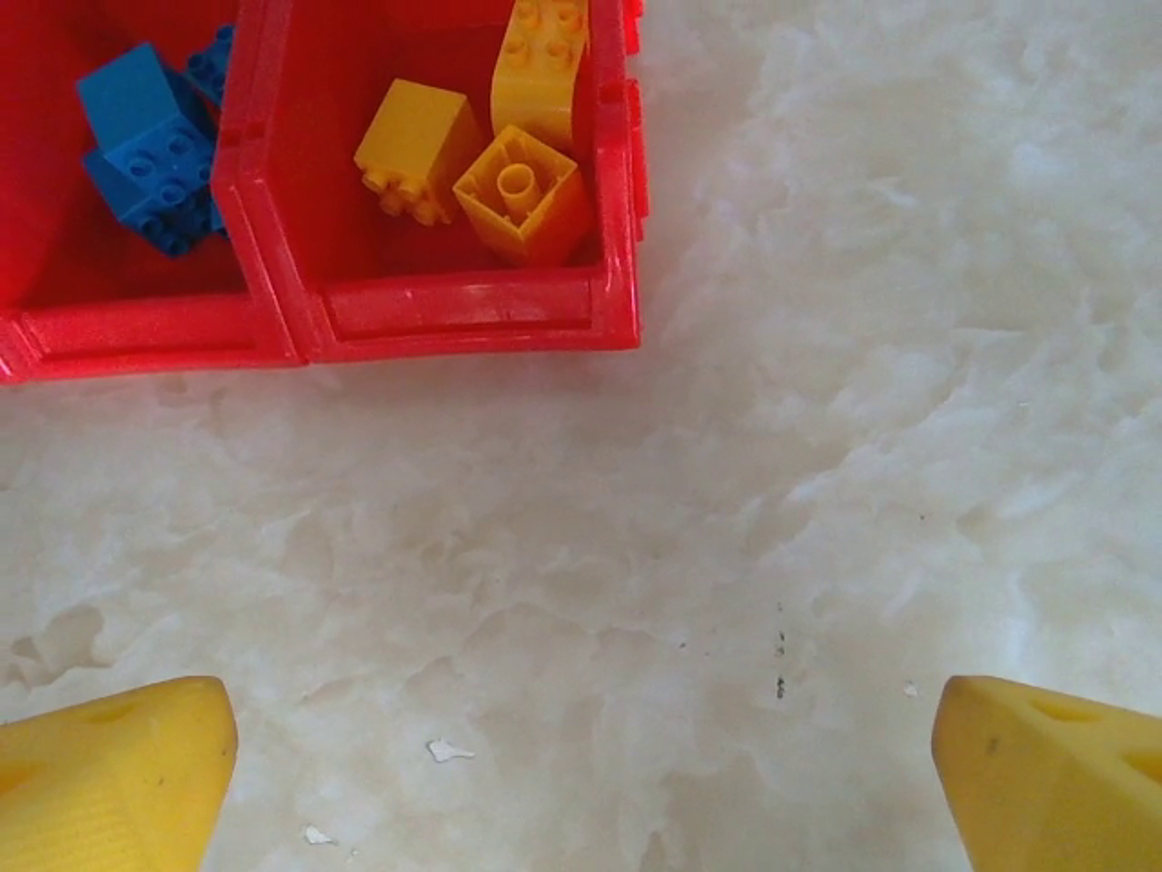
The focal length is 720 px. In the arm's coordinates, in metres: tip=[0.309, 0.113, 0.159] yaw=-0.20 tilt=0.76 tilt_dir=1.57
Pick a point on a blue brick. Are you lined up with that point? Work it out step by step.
Blue brick: at (151, 126)
Where the gripper would land, going straight down: (668, 677)
Offset right in the image ≈ -0.167 m
Offset up in the image ≈ 0.186 m
Image right, in the arm's axes = (cos(yaw), sin(yaw)) = (cos(-0.20), sin(-0.20)) = (0.980, -0.199)
Image up, in the arm's axes = (-sin(yaw), cos(yaw)) = (0.199, 0.980)
Move = offset right × image right + offset up × image up = -0.167 × (0.980, -0.199) + 0.186 × (0.199, 0.980) = (-0.127, 0.216) m
New position = tip + move = (0.309, 0.113) + (-0.127, 0.216) = (0.182, 0.329) m
Distance to move = √((-0.127)² + 0.216²) = 0.251 m
Lined up (within 0.02 m)? 0.251 ≥ 0.02, so no
